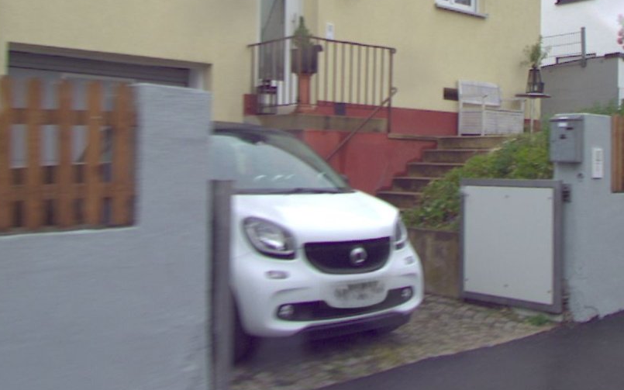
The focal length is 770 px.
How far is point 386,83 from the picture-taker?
11.2 meters

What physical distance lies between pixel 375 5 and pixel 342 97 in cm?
150

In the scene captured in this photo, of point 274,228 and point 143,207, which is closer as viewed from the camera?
point 143,207

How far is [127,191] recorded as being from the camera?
3.72 m

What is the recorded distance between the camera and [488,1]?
41.4ft

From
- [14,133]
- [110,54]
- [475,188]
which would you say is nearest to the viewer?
[14,133]

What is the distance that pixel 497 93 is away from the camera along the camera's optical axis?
12.7m

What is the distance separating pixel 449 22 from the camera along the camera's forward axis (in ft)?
39.4

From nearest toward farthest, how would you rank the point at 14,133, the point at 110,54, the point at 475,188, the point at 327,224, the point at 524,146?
1. the point at 14,133
2. the point at 327,224
3. the point at 475,188
4. the point at 524,146
5. the point at 110,54

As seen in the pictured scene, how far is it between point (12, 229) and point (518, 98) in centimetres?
1102

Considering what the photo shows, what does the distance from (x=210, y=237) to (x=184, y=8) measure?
4.87 meters

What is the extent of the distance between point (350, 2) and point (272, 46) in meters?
2.03

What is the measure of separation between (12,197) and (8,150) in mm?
198

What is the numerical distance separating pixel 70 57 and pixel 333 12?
12.0ft

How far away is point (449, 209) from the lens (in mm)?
7582

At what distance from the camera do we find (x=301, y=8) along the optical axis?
10605mm

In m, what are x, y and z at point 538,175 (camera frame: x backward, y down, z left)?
(-6.45, -0.15, -1.91)

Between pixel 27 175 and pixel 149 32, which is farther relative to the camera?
pixel 149 32

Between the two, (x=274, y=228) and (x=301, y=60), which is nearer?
(x=274, y=228)

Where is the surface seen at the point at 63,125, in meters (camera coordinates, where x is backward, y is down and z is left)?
(-3.50, -0.30, 1.12)

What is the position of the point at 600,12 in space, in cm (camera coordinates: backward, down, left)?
(-2079, -483, -797)

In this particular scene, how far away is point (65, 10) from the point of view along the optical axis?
8.22 m

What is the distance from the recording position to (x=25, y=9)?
7960 millimetres
